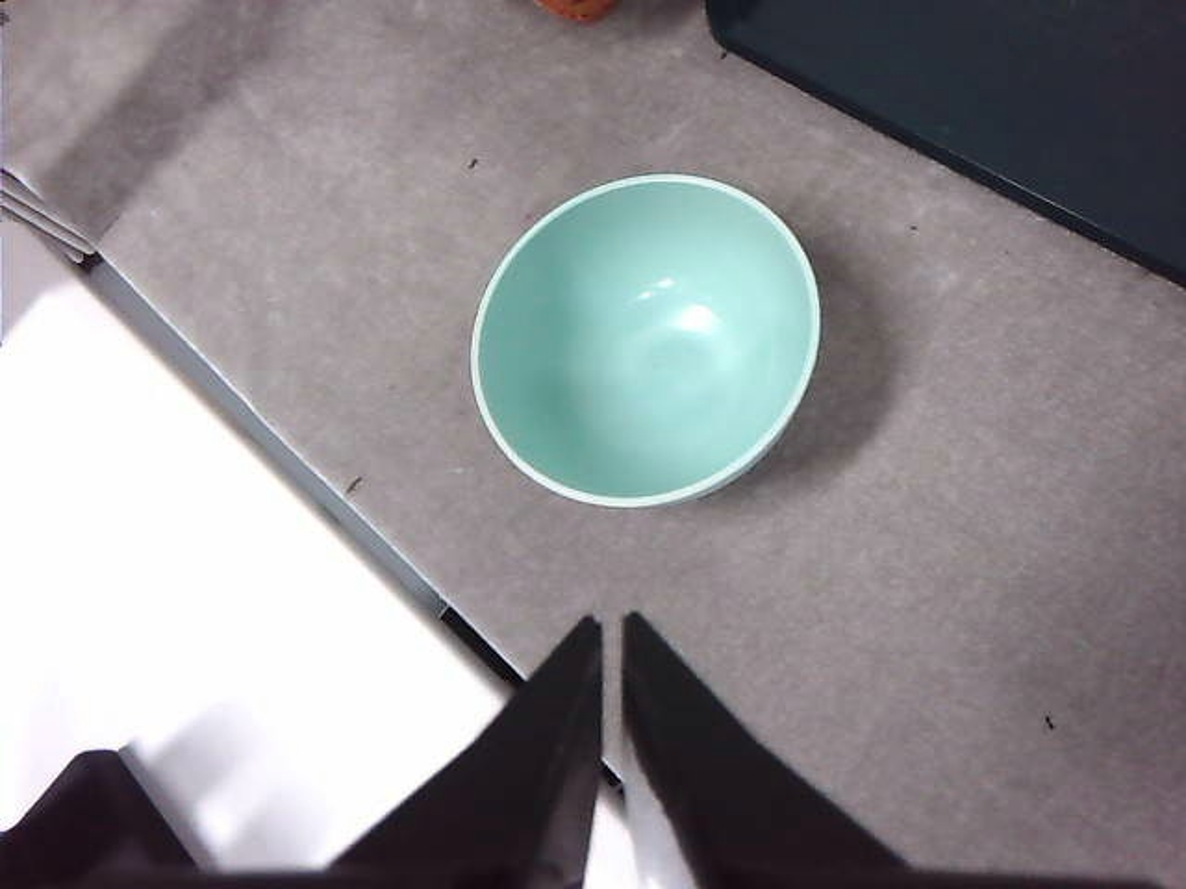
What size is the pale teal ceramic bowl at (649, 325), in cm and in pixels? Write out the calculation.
Actual size ≈ 12.2 cm
Edges: (473, 340), (818, 340)
Size in the image = 818 − 473 = 345 px
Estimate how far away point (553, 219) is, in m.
0.31
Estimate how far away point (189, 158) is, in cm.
44.1
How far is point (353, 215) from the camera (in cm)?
39.9
